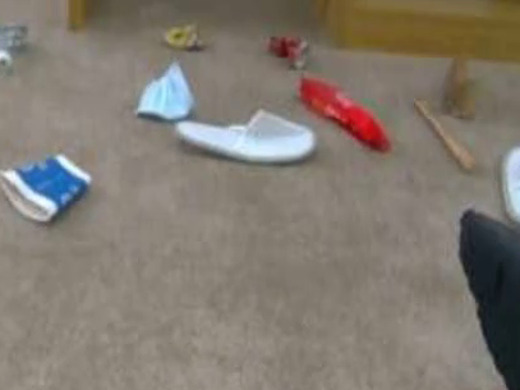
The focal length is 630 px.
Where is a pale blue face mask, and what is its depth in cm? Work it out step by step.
Location: (166, 99)
Edges: (151, 82), (183, 118)
Size in the image = sqrt((183 - 151)**2 + (118 - 82)**2) = 48 px
True size ~ 9.4 cm
Depth = focal length * true size / size in the image = 630 * 9.4 / 48 = 123.4 cm
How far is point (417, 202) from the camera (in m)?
1.065
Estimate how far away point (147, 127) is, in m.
1.208
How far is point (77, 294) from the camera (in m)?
0.844
